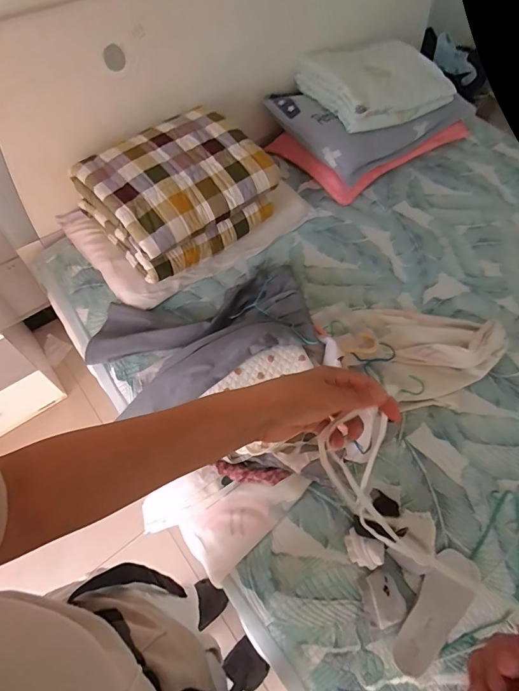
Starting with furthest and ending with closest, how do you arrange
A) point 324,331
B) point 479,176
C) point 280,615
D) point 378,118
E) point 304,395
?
point 479,176 > point 378,118 > point 324,331 > point 280,615 > point 304,395

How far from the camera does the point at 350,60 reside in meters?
1.298

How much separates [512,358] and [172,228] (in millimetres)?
979

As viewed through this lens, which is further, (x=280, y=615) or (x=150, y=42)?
(x=150, y=42)

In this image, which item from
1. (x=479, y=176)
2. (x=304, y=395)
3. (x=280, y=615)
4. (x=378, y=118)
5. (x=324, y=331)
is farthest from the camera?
(x=479, y=176)

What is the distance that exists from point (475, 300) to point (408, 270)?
0.698 feet

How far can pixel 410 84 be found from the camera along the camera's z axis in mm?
1278

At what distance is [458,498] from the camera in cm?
90.2

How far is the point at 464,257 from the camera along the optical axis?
125.5cm

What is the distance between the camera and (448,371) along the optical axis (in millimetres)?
1017

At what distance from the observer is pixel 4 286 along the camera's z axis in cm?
147.8

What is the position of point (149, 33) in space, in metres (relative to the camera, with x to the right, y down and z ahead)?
(-0.303, -0.858, 1.082)

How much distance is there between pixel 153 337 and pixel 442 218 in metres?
1.064

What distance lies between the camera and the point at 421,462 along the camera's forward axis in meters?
0.937

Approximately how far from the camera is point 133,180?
1022mm

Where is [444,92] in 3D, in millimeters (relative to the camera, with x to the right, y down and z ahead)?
(623, -852, 1324)

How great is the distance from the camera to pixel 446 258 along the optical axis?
1.250 meters

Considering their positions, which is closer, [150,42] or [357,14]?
[150,42]

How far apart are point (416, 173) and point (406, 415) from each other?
951 mm

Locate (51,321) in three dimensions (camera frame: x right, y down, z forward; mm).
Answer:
(-893, -105, 1688)

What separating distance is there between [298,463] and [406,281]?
0.690 meters

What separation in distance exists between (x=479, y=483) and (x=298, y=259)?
785 mm

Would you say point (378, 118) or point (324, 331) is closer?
point (324, 331)
